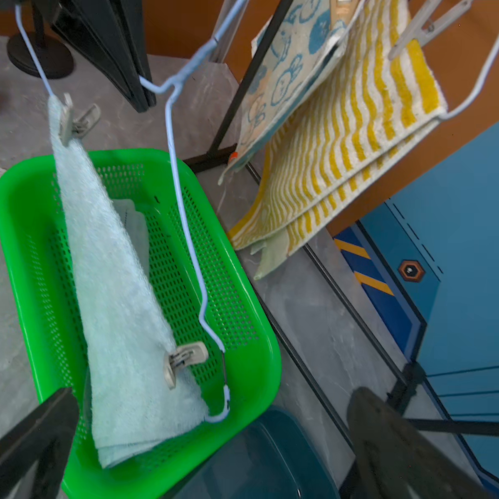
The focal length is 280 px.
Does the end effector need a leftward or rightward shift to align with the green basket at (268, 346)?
right
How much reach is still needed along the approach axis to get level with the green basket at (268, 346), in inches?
8.3 inches
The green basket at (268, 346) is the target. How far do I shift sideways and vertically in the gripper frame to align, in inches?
right: 2.8 inches / down: 7.4 inches
